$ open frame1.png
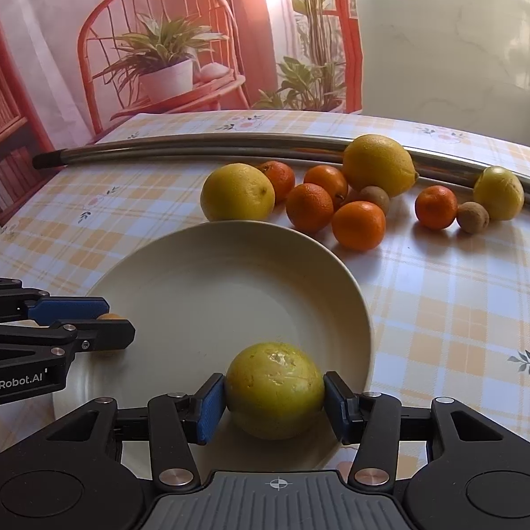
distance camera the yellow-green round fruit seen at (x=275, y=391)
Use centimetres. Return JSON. {"answer_cm": 11.8}
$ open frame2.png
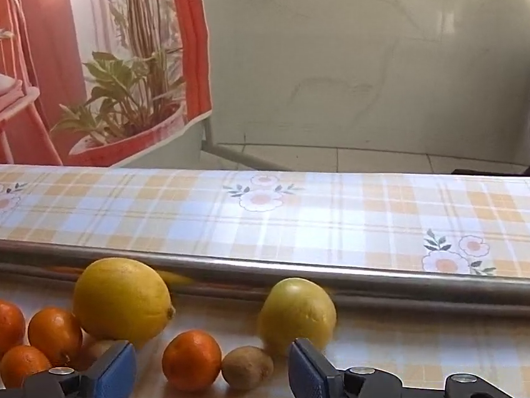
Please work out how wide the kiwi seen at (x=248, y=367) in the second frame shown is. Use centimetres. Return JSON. {"answer_cm": 2.8}
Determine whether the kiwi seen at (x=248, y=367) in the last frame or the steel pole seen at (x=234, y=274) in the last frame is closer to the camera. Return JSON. {"answer": "kiwi"}
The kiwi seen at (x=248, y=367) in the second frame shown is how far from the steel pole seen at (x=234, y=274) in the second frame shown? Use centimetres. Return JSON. {"answer_cm": 7.2}
